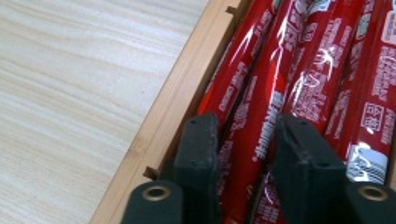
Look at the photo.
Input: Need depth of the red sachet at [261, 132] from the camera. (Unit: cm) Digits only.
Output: 10.4
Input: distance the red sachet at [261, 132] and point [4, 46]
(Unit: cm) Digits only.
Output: 20.1
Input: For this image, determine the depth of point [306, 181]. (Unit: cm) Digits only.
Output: 6.7
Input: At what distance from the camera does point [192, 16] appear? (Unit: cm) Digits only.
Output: 22.7
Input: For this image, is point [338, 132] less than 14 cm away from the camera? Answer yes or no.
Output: Yes
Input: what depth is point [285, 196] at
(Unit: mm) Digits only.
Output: 79
